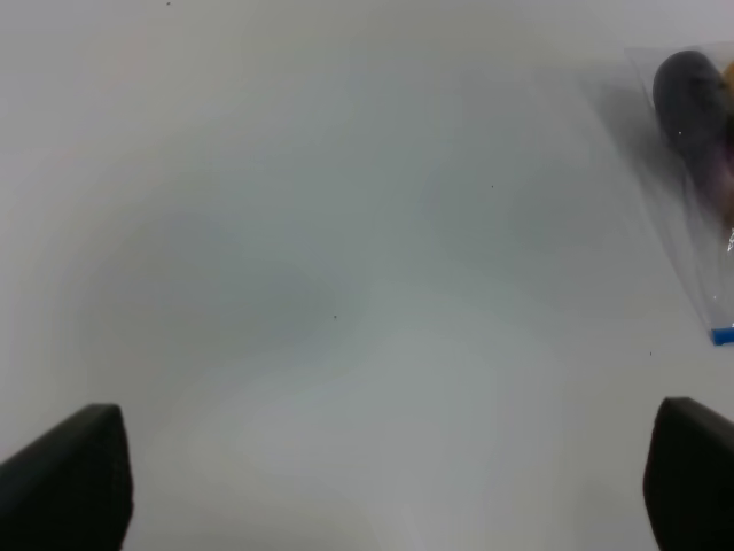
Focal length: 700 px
From the camera's point of view, is the blue zipper strip at [723, 335] or pixel [383, 102] farther away? -> pixel [383, 102]
Measure the bag at [688, 230] to pixel [447, 175], straight line. -> about 5.4 inches
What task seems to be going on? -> Unclear; possibly handling a bag of items
Compared with the bag at [688, 230], is pixel [483, 455] farther from the camera? Write 1 for yes and 0 for no. -> 0
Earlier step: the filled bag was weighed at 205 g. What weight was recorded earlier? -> The recorded weight was 205 g.
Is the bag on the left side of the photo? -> No, it's at the right edge
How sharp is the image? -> Somewhat soft and hazy
